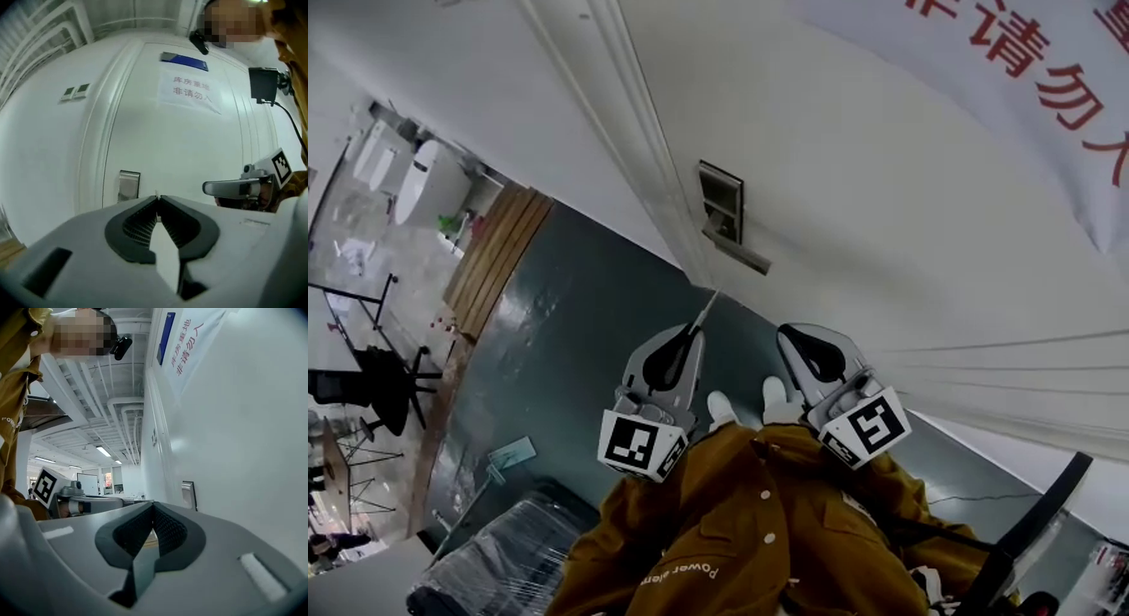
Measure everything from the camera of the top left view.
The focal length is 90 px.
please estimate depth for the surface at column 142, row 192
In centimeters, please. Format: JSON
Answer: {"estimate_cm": 29.2}
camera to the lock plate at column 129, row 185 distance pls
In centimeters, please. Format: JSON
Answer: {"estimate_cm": 28.4}
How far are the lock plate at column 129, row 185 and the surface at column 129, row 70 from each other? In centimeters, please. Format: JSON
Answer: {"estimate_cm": 53.8}
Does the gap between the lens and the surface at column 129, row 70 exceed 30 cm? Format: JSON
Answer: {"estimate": true}
